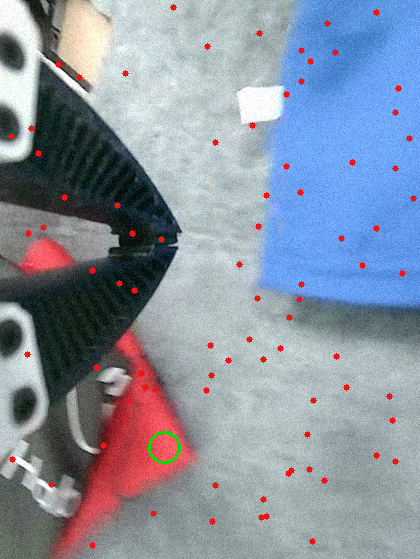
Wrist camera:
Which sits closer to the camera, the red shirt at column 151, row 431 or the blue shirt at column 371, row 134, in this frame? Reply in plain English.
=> Of the red shirt at column 151, row 431 and the blue shirt at column 371, row 134, the camera is closer to the blue shirt.
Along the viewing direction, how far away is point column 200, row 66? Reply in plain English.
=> In this image, the depth of point column 200, row 66 is roughly 0.22 meters.
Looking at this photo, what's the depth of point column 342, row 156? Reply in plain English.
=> The distance between the camera and point column 342, row 156 comes out to 0.18 meters.
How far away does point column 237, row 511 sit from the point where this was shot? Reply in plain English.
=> The estimated depth of point column 237, row 511 from the camera is 0.20 meters.
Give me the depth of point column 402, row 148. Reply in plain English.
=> Point column 402, row 148 appears at a camera distance of 0.17 meters.
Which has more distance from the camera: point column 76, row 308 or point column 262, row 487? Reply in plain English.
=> Of the pair point column 262, row 487 and point column 76, row 308, the one farther out is point column 262, row 487.
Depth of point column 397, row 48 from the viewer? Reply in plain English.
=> From where the picture was taken, point column 397, row 48 is about 0.17 meters away.
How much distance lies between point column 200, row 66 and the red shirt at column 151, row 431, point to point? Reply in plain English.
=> Between point column 200, row 66 and the red shirt at column 151, row 431, the distance is 0.18 meters.
